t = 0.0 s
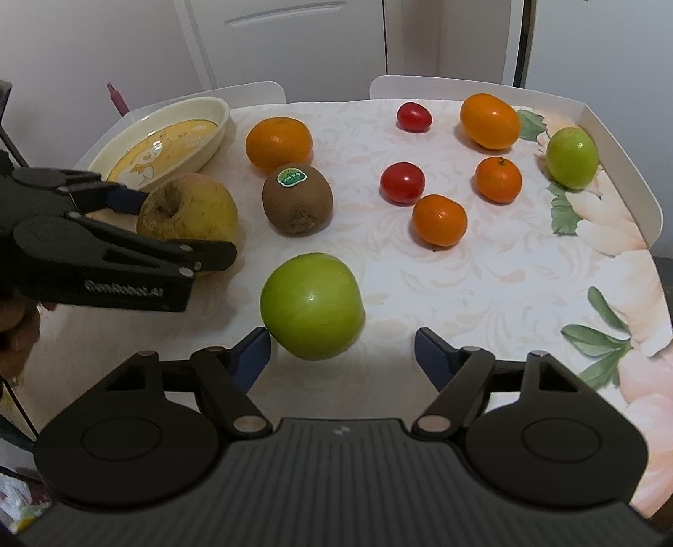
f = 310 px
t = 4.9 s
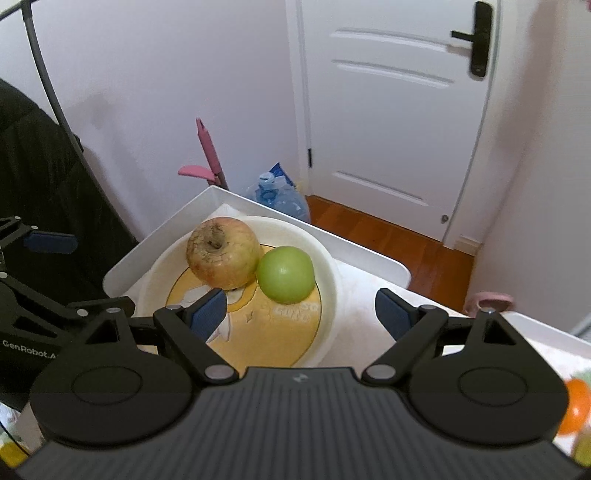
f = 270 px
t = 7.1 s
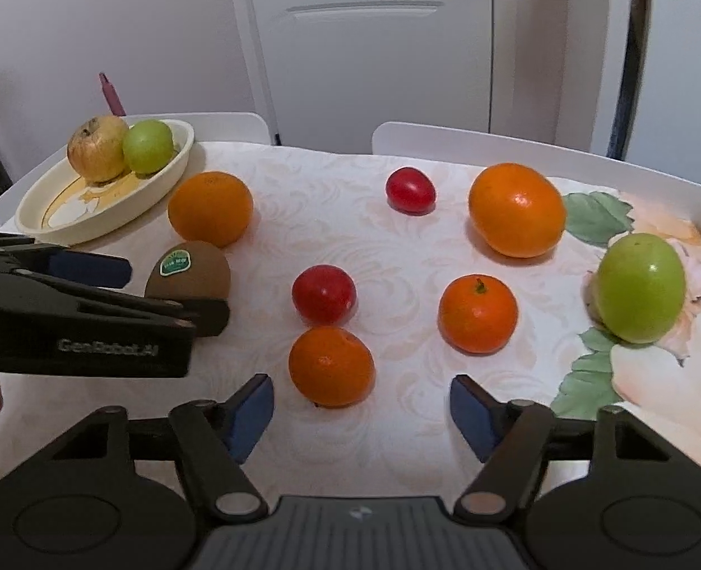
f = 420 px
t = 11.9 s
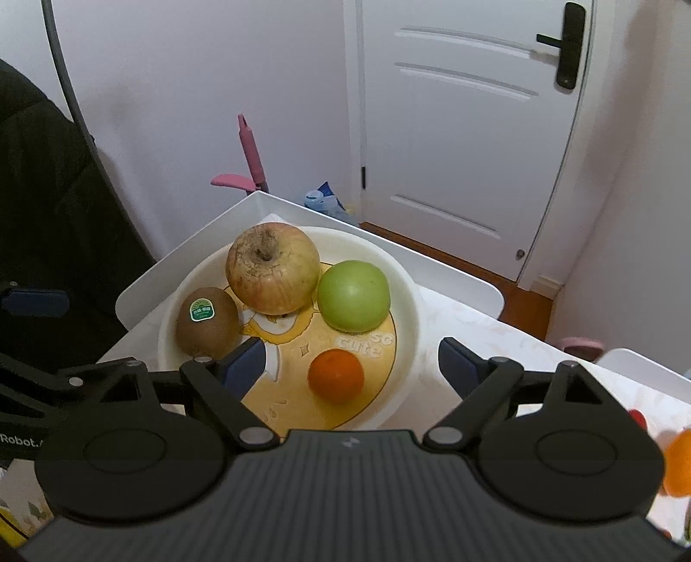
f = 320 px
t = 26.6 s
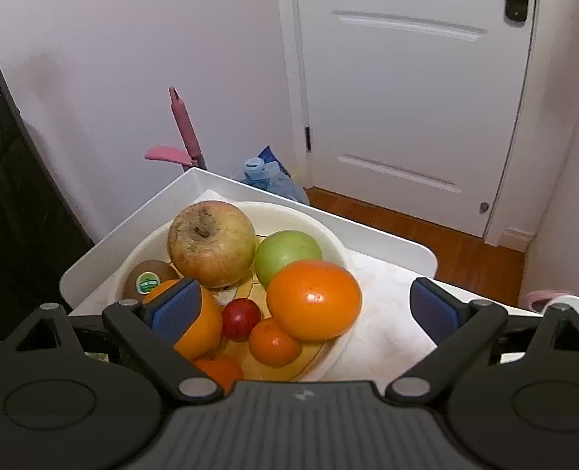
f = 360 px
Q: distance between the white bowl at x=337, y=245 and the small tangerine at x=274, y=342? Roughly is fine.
4 in.
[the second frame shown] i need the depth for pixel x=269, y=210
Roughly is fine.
12 in.
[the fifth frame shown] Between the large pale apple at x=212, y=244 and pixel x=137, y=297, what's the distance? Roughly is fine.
3 in.
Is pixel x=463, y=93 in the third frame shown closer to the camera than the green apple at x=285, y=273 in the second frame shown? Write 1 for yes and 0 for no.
0
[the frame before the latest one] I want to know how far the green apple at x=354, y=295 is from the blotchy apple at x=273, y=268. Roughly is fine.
2 in.
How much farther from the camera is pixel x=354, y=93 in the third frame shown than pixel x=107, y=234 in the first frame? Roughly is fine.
43 in.
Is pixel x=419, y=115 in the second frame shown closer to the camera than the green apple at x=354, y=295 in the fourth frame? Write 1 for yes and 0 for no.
0
